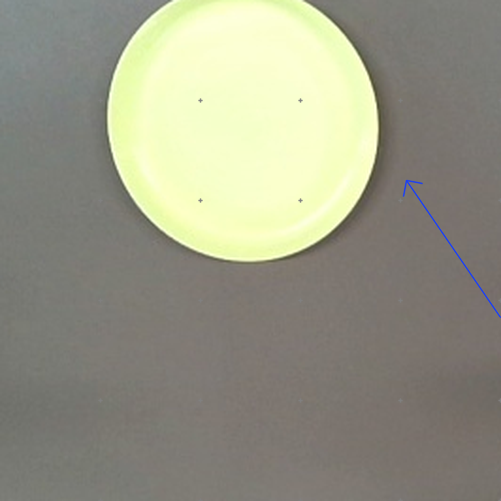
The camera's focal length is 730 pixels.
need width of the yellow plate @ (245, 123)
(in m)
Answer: 0.187 m.
